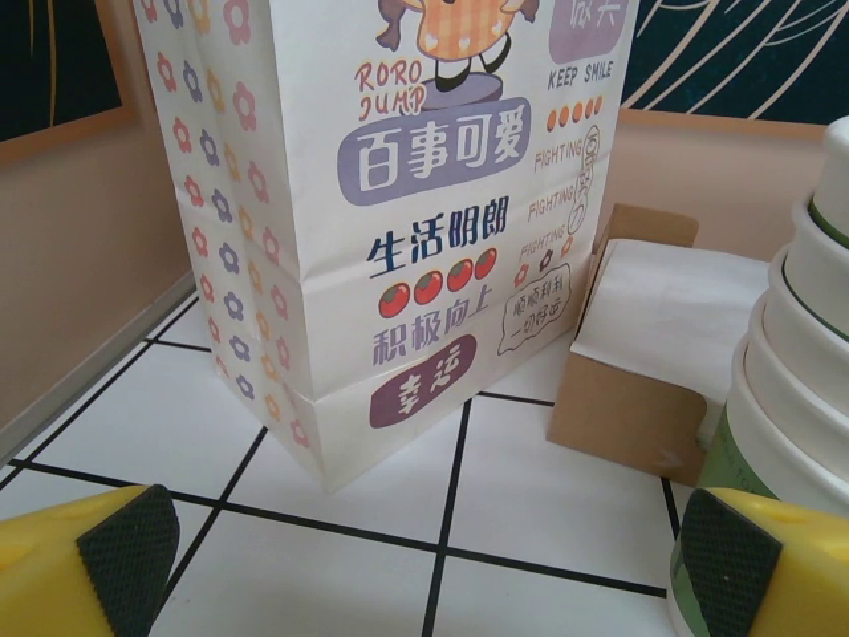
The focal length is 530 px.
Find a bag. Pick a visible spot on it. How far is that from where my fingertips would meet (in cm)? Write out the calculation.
Where the fingertips would meet: at (429, 512), depth ≈ 9.4 cm
Bag: at (398, 198), depth ≈ 18.3 cm
Ahead = object depth - fingertip depth = 18.3 - 9.4 = 8.9 cm
Right of the fingertips ≈ -1.0 cm
Down from the fingertips ≈ -7.7 cm
Total distance = sqrt(ahead^2 + right^2 + down^2) = sqrt(8.9^2 + (-1.0)^2 + (-7.7)^2) = 11.8 cm
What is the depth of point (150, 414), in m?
0.27
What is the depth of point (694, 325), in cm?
30.0
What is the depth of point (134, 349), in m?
0.32
